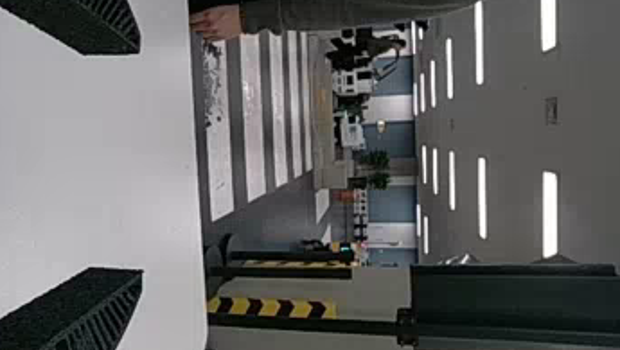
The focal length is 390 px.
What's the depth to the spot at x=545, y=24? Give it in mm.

3743 mm

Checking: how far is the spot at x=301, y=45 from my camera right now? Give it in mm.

5751 mm

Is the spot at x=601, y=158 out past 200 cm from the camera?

yes

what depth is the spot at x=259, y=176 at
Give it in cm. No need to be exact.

356 cm

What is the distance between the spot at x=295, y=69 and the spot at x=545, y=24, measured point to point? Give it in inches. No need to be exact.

113 in

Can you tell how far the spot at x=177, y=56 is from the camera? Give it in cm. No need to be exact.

59 cm

